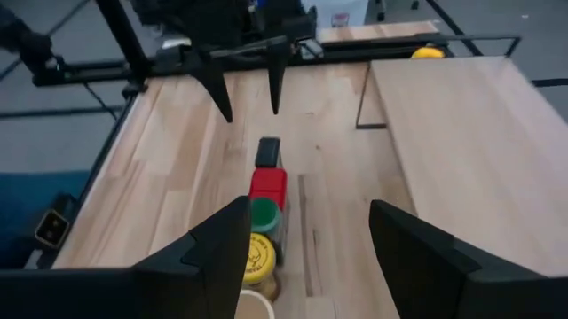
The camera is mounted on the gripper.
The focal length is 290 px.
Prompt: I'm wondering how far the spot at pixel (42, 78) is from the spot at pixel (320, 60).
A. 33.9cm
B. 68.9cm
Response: B. 68.9cm

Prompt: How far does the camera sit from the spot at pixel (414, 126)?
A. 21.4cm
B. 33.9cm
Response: B. 33.9cm

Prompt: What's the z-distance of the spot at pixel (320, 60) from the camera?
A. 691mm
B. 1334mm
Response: A. 691mm

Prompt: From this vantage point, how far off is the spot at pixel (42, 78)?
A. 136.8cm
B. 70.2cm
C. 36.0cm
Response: B. 70.2cm

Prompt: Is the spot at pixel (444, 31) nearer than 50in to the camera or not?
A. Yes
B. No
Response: B. No

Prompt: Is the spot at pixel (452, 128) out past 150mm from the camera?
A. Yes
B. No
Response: A. Yes

